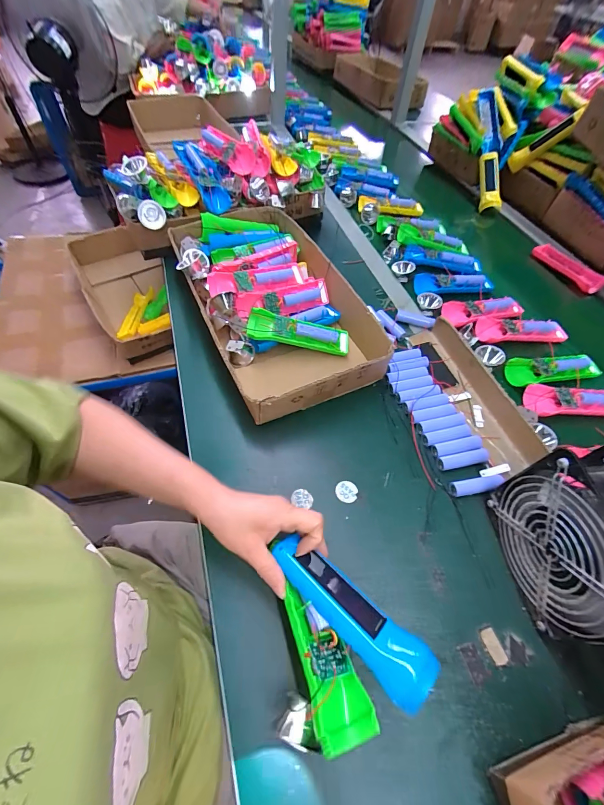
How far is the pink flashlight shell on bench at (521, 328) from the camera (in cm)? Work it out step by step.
Edge pixels: (474, 331), (565, 331)
Physical size ≈ 16.0 cm
Size in pixels = 565 - 474 = 91 px
Focal length ≈ 330 px
Distance = focal length * physical size / size in pixels = 330 * 16.0 / 91 = 58.0 cm
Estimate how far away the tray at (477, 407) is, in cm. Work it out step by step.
Edge pixels: (411, 338), (507, 479)
Physical size ≈ 25.1 cm
Size in pixels = sqrt((507 - 411)^2 + (479 - 338)^2) = 171 px
Distance = focal length * physical size / size in pixels = 330 * 25.1 / 171 = 48.4 cm
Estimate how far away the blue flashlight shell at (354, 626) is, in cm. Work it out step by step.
Edge pixels: (284, 534), (427, 698)
Physical size ≈ 18.6 cm
Size in pixels = sqrt((427 - 284)^2 + (698 - 534)^2) = 218 px
Distance = focal length * physical size / size in pixels = 330 * 18.6 / 218 = 28.2 cm
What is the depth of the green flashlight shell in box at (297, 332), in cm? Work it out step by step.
Edge pixels: (246, 326), (348, 339)
Physical size ≈ 16.0 cm
Size in pixels = sqrt((348 - 246)^2 + (339 - 326)^2) = 103 px
Distance = focal length * physical size / size in pixels = 330 * 16.0 / 103 = 51.3 cm
